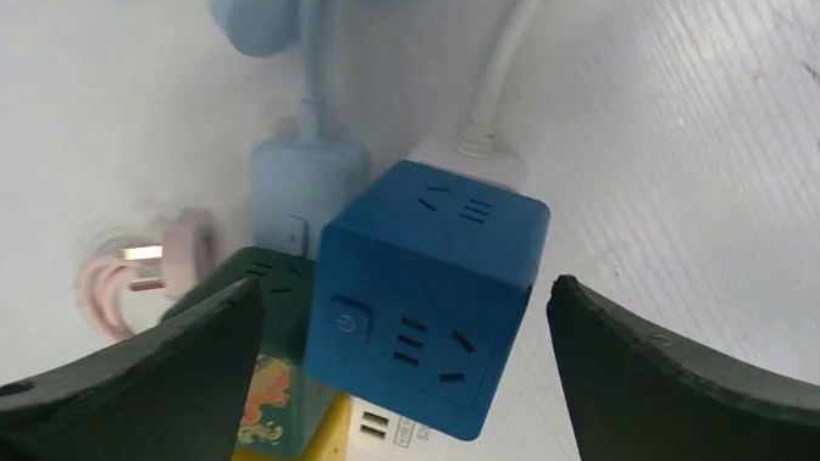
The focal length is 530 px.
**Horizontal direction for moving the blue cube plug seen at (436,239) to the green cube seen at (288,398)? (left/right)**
left

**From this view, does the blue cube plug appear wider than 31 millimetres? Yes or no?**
yes

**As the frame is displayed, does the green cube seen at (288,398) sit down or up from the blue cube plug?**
down

